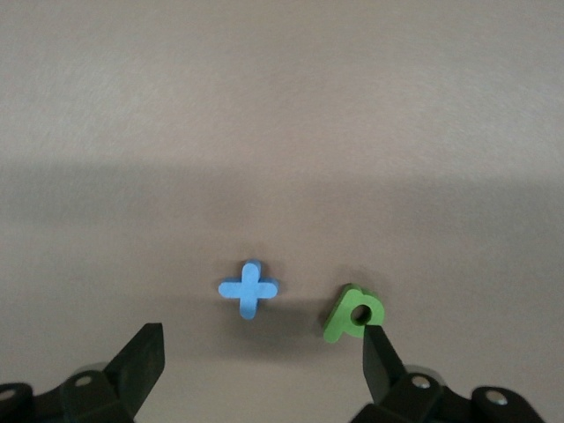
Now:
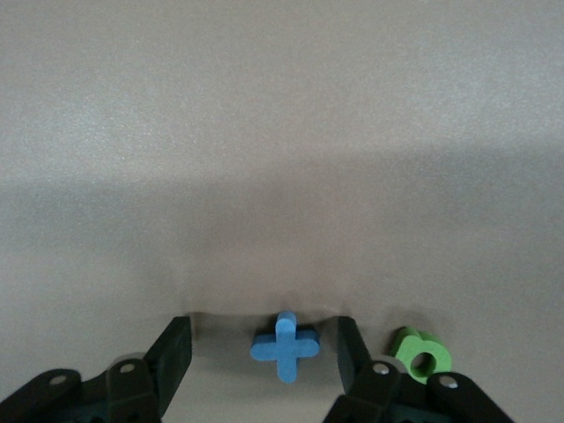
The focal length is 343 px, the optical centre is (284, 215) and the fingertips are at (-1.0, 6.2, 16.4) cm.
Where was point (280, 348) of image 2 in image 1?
[244, 288]
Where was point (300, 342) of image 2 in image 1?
[261, 284]
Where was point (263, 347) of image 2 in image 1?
[229, 286]
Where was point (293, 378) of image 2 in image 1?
[252, 315]
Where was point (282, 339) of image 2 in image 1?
[246, 281]
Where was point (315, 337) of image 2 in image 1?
[275, 283]
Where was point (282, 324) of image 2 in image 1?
[248, 268]
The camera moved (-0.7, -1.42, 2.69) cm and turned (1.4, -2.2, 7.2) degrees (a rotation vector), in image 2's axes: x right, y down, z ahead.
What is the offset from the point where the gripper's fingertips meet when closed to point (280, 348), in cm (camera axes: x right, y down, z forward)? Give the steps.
Match in image 1: (244, 288)
Lens distortion: small
Without the rotation = (244, 288) rotated by (-1.4, 2.2, -7.2) degrees = (267, 300)
Parallax in y = 300 - 348 = -48 px
Pixels from centre = 300 - 215 = 85 px
Depth = (focal length * move down - pixels from centre * move ahead) / parallax = (343 * (-1.42) - 85 * 2.69) / (-48) = (-487.06 - 228.65) / (-48) = -715.71 / (-48) = 14.9 cm
Right of the camera = (x - centre x) * depth / focal length = (280 - 284) * 14.9 / 343 = -0.2 cm
Down from the camera = (y - centre y) * depth / focal length = (348 - 215) * 14.9 / 343 = 5.8 cm
From the fingertips = (right, down, depth) - fingertips = (-0.2, 5.8, 14.9) - (-1.0, 6.2, 16.4) = (0.8, -0.4, -1.5) cm
Between the fingers? yes
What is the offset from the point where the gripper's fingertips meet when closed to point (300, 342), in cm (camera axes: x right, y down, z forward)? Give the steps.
Match in image 1: (261, 284)
Lens distortion: small
Without the rotation = (261, 284) rotated by (-1.4, 2.2, -7.2) degrees = (283, 294)
Parallax in y = 294 - 342 = -48 px
Pixels from centre = 294 - 215 = 79 px
Depth = (focal length * move down - pixels from centre * move ahead) / parallax = (343 * (-1.42) - 79 * 2.69) / (-48) = (-487.06 - 212.51) / (-48) = -699.57 / (-48) = 14.6 cm
Right of the camera = (x - centre x) * depth / focal length = (300 - 284) * 14.6 / 343 = 0.7 cm
Down from the camera = (y - centre y) * depth / focal length = (342 - 215) * 14.6 / 343 = 5.4 cm
From the fingertips = (right, down, depth) - fingertips = (0.7, 5.4, 14.6) - (-1.0, 6.2, 16.4) = (1.7, -0.8, -1.8) cm
Between the fingers? yes
